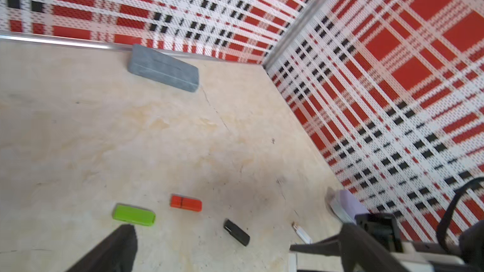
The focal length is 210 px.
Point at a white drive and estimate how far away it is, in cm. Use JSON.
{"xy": [301, 232], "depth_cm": 48.0}
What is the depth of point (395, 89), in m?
0.648
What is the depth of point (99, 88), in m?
0.410
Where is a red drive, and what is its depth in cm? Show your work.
Location: (186, 203)
Endpoints: (170, 200), (202, 206)
Size in the image = sqrt((202 - 170)^2 + (206 - 200)^2) = 33 px
Physical size ≈ 5.7 cm
Distance from the camera = focal length * physical size / size in the image = 210 * 5.7 / 33 = 36.3 cm
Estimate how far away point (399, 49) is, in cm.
63.3
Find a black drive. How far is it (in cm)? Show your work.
Location: (236, 232)
Endpoints: (224, 222), (249, 242)
Size in the image = sqrt((249 - 224)^2 + (242 - 222)^2) = 32 px
Physical size ≈ 5.8 cm
Distance from the camera = focal length * physical size / size in the image = 210 * 5.8 / 32 = 38.1 cm
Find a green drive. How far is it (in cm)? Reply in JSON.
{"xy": [134, 215], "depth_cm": 31.6}
